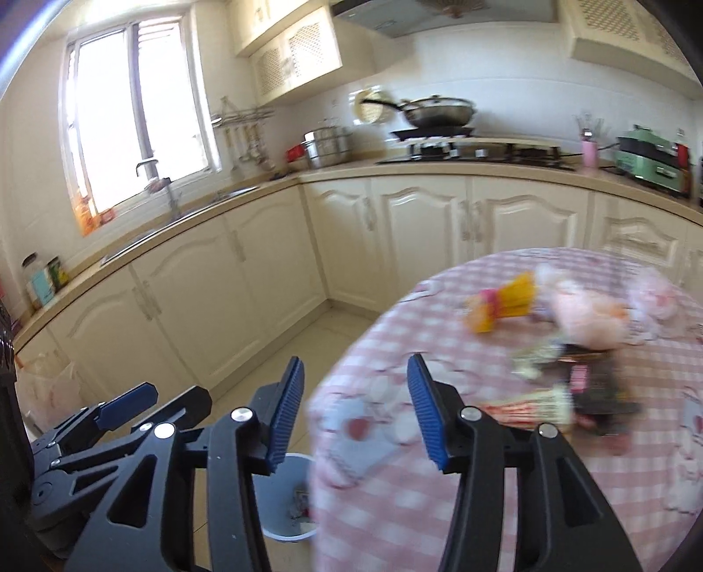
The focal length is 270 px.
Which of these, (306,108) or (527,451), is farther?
(306,108)

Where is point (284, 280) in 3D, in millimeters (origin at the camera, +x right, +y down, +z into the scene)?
(-333, -65, 1277)

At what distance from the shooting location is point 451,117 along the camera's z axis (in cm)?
84.7

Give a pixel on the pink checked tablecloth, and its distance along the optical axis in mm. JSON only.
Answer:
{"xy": [410, 521], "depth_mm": 111}

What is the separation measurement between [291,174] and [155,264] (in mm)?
1100

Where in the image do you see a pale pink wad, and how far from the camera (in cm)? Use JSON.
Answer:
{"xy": [585, 317], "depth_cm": 14.3}

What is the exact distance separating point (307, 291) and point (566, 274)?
1.296 metres

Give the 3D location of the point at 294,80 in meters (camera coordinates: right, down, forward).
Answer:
(-0.340, -1.218, 1.161)

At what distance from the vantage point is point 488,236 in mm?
795

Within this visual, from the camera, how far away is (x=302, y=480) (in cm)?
64.1

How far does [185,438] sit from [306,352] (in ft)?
4.152

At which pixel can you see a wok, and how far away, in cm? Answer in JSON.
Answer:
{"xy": [440, 112], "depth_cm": 84.0}

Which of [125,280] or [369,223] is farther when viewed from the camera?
[369,223]

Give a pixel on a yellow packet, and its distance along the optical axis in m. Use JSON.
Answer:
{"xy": [505, 304], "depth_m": 0.223}

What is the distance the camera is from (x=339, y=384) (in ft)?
0.717

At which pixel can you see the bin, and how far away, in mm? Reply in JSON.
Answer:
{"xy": [281, 497], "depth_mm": 611}

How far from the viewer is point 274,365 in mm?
1247

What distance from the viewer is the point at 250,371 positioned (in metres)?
1.211

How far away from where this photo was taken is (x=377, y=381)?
0.210 m

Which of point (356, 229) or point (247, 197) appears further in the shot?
point (356, 229)

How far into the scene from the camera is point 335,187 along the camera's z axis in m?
1.092

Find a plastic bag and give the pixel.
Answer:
(48,392)

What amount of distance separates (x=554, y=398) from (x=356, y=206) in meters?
1.047
